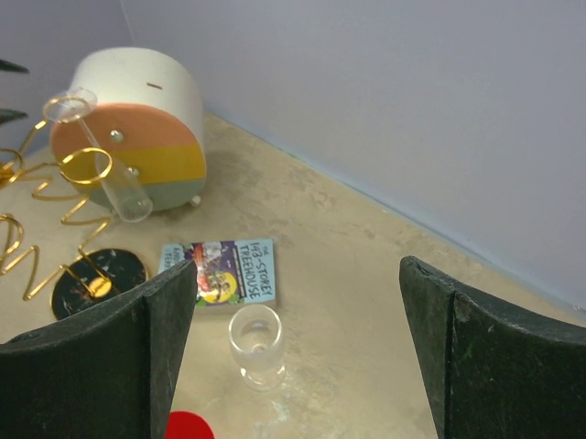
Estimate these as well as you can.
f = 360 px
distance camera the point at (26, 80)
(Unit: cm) 75.7 cm.
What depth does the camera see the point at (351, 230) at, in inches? 27.7 in.
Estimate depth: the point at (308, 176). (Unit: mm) 783 mm.
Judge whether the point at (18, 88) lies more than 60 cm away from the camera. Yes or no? Yes.
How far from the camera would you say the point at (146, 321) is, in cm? 10.2 cm.
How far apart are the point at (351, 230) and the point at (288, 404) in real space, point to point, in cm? 33.1 cm.
